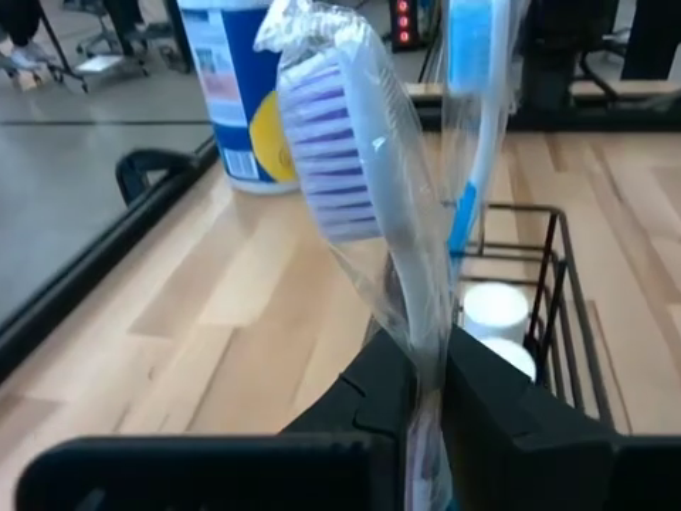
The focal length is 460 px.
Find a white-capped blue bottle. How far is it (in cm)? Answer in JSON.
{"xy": [234, 68], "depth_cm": 39.2}
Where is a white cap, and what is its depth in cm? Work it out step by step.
Pixel: (495, 304)
Edge pixels: (463, 308), (528, 315)
Size in the image = √((528 − 463)² + (315 − 308)²) = 65 px
Real size ≈ 2.4 cm
Depth = focal length × real size ÷ size in the image = 460 × 2.4 ÷ 65 = 17.0 cm
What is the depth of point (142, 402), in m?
0.287
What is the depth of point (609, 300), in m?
0.333
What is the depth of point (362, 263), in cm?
9.3
